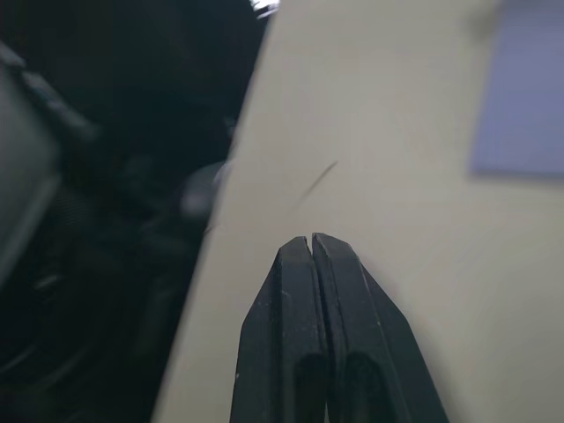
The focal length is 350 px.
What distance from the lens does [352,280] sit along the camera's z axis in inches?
2.76

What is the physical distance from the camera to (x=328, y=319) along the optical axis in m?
0.065

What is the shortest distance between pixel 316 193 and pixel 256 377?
72mm

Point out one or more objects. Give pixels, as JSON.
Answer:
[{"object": "sheet", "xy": [520, 88]}]

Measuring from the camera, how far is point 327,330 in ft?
0.208

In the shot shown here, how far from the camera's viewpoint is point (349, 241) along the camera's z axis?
0.337 ft

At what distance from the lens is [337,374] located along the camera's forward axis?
0.193ft

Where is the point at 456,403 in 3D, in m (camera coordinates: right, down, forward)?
(0.038, 0.042, 0.074)

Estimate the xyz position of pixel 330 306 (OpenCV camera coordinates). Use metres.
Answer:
(0.009, 0.019, 0.066)

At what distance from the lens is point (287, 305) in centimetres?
6.6

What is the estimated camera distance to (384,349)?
60 millimetres

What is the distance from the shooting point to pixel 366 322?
6.3 centimetres
